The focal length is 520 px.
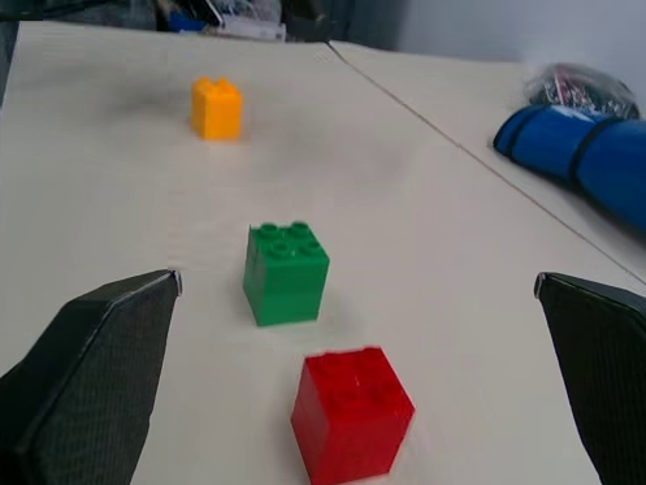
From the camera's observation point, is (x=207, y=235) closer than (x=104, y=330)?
No

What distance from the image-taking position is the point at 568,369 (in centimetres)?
9.0

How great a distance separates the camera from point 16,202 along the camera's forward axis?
11.40 inches

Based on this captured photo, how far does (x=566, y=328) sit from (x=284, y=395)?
14.0 centimetres

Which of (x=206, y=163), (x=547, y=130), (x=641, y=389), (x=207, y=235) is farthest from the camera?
(x=547, y=130)

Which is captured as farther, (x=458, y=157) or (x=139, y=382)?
(x=458, y=157)

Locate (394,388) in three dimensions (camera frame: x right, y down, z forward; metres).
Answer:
(0.024, 0.049, 0.173)

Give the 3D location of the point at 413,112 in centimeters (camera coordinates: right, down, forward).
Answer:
(9.8, -14.0, 55.2)

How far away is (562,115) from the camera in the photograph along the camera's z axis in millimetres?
460

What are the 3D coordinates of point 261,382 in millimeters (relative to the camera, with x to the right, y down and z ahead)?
(-25, 58, 213)

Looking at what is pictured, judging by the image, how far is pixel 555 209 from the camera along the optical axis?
1.329 feet

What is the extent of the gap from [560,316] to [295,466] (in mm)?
126

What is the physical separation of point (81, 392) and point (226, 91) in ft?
1.166

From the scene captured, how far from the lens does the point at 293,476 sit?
0.181 metres

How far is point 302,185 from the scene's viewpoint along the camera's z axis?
0.365 m

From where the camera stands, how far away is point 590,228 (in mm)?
389

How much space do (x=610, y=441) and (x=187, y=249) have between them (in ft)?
0.773

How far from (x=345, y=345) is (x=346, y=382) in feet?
0.221

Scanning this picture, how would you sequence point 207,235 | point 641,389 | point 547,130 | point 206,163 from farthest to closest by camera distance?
1. point 547,130
2. point 206,163
3. point 207,235
4. point 641,389

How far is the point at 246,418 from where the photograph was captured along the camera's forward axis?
0.197 metres

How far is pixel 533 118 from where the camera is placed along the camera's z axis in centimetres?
47.2

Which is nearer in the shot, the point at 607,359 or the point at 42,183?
the point at 607,359

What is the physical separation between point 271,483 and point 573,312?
13.0 centimetres
